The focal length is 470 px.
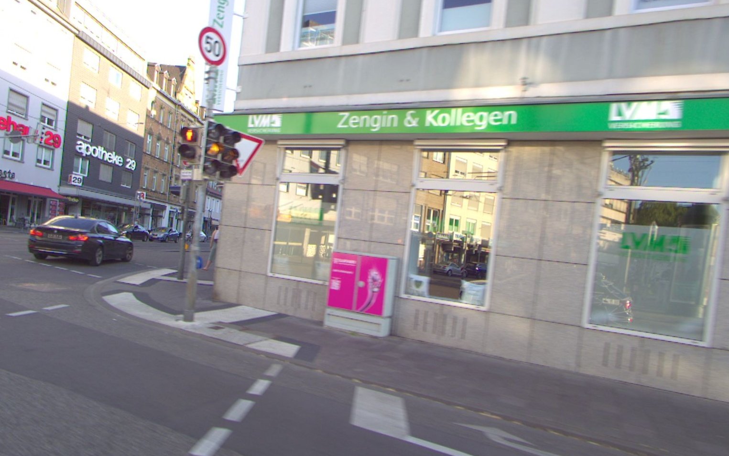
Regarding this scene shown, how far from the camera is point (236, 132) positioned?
26.4ft

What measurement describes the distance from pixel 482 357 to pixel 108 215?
48538 millimetres

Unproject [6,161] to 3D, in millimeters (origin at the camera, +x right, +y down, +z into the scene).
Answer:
(-25398, -4537, 32419)

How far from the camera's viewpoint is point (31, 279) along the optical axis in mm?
9782

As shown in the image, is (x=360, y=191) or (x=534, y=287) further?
(x=360, y=191)

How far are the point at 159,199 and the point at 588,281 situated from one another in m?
57.3

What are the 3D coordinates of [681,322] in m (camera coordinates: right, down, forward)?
(4.23, 1.22, 6.48)

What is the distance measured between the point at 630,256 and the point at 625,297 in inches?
21.9

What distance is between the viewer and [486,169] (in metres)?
9.45

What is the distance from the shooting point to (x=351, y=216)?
8.59m

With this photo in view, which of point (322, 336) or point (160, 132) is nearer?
point (322, 336)

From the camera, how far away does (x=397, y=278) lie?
8060 mm

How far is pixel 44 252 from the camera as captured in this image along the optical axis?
1258cm

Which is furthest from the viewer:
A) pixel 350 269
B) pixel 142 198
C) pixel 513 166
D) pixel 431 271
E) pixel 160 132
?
pixel 160 132

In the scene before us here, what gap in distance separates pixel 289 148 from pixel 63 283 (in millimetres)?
5819

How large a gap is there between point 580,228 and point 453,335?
2449mm

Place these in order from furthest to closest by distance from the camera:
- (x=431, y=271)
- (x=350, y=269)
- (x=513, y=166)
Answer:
1. (x=431, y=271)
2. (x=350, y=269)
3. (x=513, y=166)

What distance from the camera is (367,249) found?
8411 millimetres

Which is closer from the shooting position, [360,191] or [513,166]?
[513,166]

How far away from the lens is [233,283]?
9.59 meters

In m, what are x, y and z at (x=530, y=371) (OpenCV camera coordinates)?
(2.34, 1.96, 6.70)

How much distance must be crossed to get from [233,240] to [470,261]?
14.7m

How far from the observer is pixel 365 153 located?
858cm
